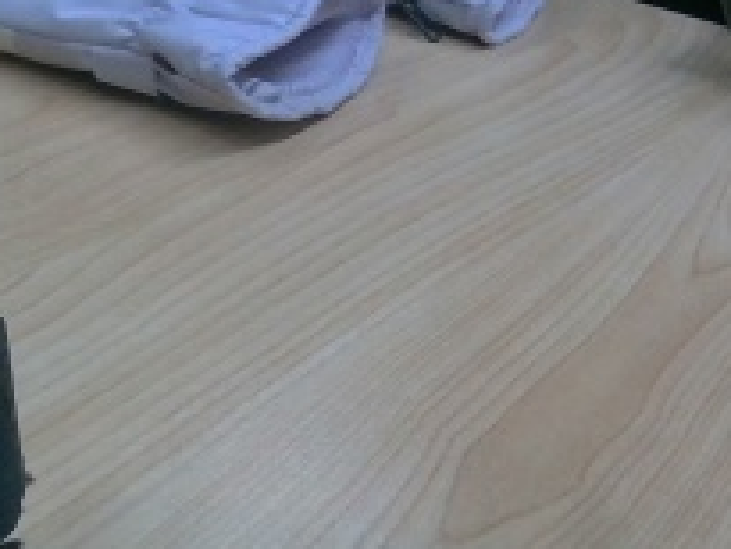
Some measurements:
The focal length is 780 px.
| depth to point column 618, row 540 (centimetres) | 15.3 |
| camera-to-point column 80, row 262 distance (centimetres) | 21.2 |
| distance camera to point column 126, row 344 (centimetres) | 18.7 |
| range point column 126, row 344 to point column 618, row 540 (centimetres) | 12.0 |
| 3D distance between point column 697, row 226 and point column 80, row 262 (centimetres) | 19.2 |
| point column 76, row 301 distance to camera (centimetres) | 19.8 |
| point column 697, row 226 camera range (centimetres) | 25.7 |
